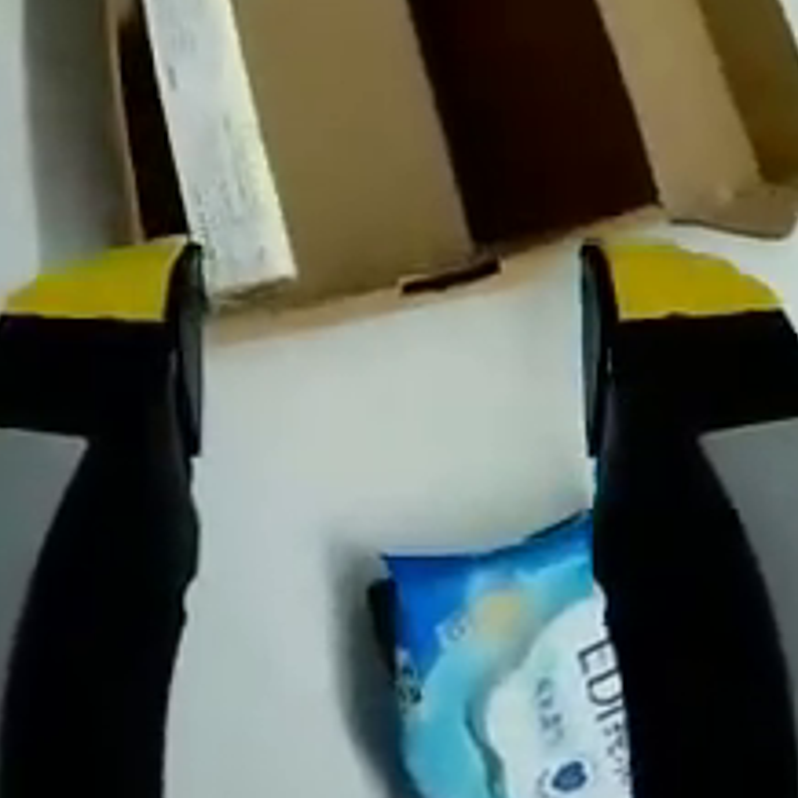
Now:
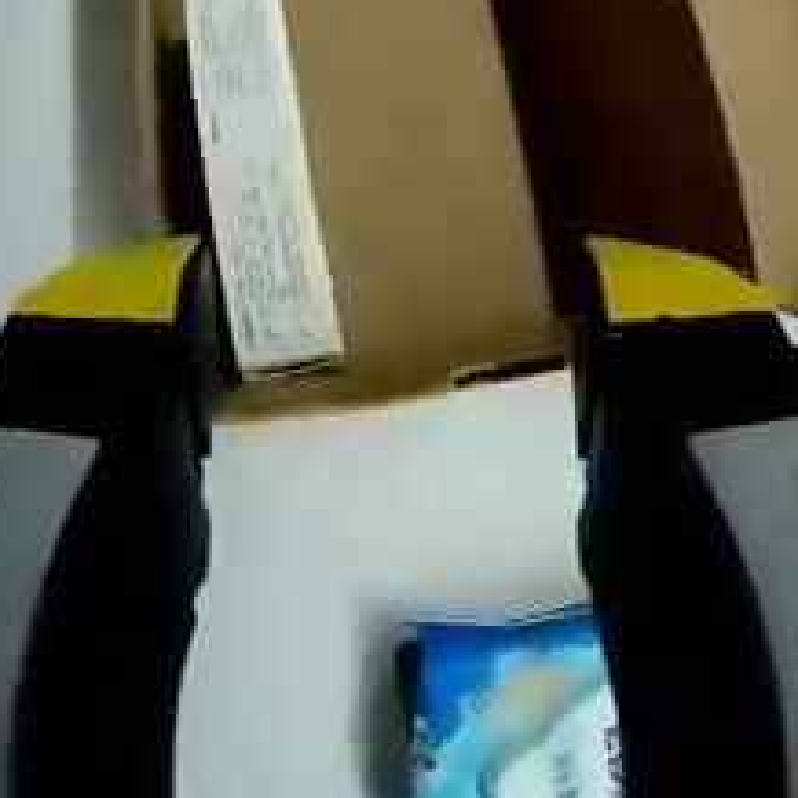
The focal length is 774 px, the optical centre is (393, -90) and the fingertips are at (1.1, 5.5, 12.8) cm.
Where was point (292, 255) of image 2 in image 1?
[247, 191]
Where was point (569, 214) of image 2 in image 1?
[482, 153]
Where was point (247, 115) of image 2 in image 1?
[201, 71]
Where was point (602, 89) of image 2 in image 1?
[507, 47]
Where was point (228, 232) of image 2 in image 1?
[189, 176]
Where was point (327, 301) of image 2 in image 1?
[279, 230]
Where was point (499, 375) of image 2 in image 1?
[439, 285]
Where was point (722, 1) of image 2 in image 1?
out of view
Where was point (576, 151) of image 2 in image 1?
[484, 102]
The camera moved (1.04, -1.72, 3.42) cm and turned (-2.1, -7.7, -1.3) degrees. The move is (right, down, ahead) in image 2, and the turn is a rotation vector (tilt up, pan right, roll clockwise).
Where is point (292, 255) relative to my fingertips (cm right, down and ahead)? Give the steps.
Same point in image 1: (247, 191)
Lens distortion: too large to triangulate
Depth by eye ≈ 18.1 cm
Right of the camera ≈ -2.5 cm
Down from the camera ≈ 8.7 cm
Offset = (right, down, depth) − fingertips = (-2.5, 8.7, 18.1) − (1.1, 5.5, 12.8) = (-3.6, 3.2, 5.3) cm
Is that point where the fingertips would close? no
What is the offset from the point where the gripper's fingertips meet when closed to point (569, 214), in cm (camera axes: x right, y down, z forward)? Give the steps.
Same point in image 1: (482, 153)
Lens distortion: too large to triangulate
Depth by eye ≈ 25.8 cm
Right of the camera ≈ 6.3 cm
Down from the camera ≈ 10.9 cm
Offset = (right, down, depth) − fingertips = (6.3, 10.9, 25.8) − (1.1, 5.5, 12.8) = (5.2, 5.4, 13.0) cm
Is that point where the fingertips would close? no
